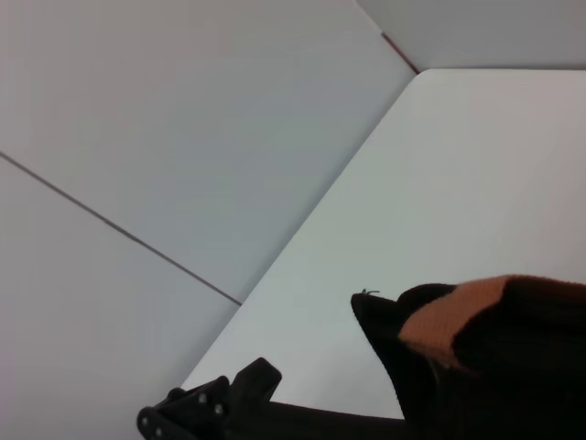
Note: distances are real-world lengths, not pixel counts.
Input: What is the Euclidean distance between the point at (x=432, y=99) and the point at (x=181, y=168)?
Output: Roughly 31.9 centimetres
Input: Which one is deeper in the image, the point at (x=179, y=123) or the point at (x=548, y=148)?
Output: The point at (x=179, y=123)
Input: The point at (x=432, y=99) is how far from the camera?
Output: Roughly 69.0 centimetres
